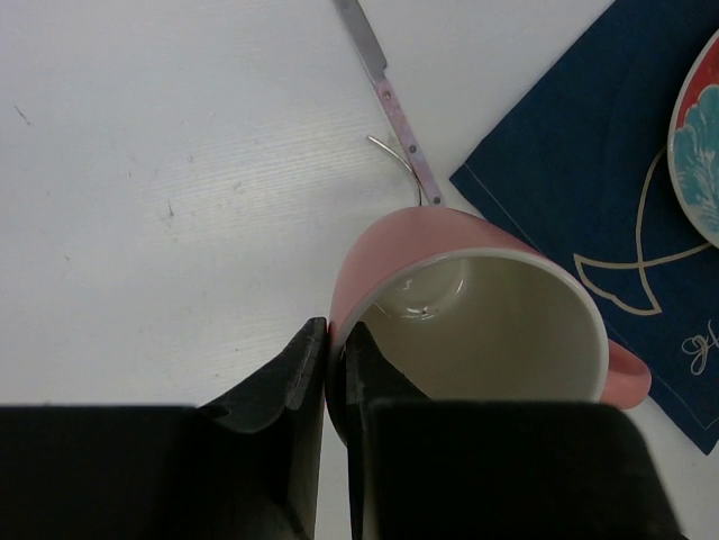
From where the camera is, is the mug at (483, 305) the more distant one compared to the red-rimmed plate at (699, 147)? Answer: No.
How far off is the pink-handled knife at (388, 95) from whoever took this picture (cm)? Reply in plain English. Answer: The pink-handled knife at (388, 95) is at a depth of 34.5 centimetres.
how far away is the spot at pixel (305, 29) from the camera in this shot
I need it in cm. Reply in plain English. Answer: Measured from the camera, the spot at pixel (305, 29) is 33.6 centimetres away.
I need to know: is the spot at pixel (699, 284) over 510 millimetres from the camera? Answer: No.
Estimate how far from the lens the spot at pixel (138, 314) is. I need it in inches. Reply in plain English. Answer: The z-distance from the camera to the spot at pixel (138, 314) is 14.7 inches.
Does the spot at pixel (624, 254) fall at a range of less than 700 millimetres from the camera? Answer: Yes.
